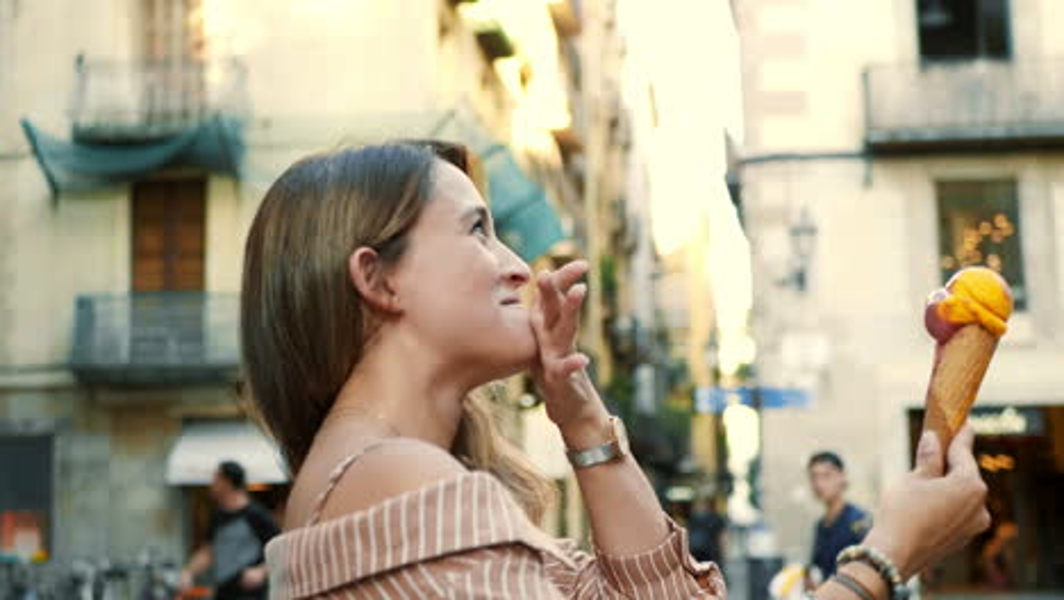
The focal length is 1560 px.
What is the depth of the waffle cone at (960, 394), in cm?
149.7
